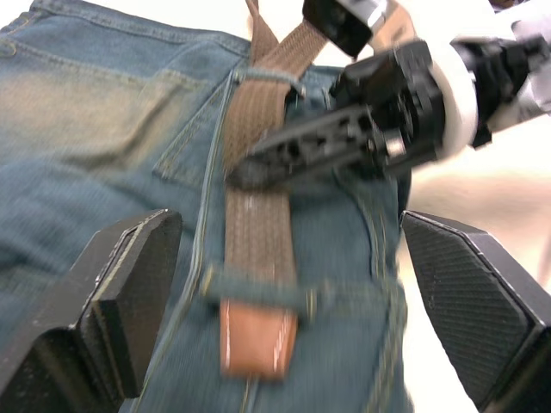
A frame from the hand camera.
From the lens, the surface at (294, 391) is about 0.156 m away.
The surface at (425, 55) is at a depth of 0.158 m.
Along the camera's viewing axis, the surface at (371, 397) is 0.160 m out.
